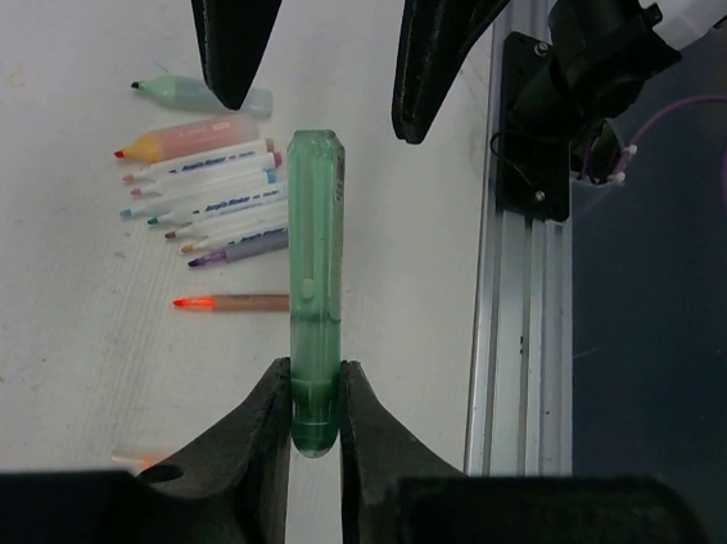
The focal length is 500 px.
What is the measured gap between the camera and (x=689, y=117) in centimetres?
57.0

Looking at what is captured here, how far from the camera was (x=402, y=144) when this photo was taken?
17.13 inches

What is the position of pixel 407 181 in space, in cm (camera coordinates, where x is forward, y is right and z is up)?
(42.4, 3.7, 7.6)

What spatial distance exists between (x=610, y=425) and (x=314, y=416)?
1.210 ft

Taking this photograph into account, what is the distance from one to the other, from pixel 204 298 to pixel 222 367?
0.048 meters

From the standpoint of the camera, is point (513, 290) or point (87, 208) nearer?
point (87, 208)

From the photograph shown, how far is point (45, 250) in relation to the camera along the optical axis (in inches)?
12.53

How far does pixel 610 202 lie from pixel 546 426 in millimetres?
234

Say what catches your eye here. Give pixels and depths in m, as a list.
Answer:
- green pen [316, 266]: 0.125 m
- white pens [218, 171]: 0.364 m

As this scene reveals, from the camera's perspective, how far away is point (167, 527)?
41 mm

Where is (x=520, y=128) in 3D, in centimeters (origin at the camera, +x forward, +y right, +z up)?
(45.3, 14.1, 12.8)

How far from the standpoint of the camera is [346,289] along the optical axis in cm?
37.6

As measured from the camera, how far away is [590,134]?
0.493 m

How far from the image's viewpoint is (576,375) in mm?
415

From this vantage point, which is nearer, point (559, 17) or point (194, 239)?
point (194, 239)

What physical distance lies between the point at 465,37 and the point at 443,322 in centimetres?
29.5

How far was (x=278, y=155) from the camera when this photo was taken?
38.3 cm
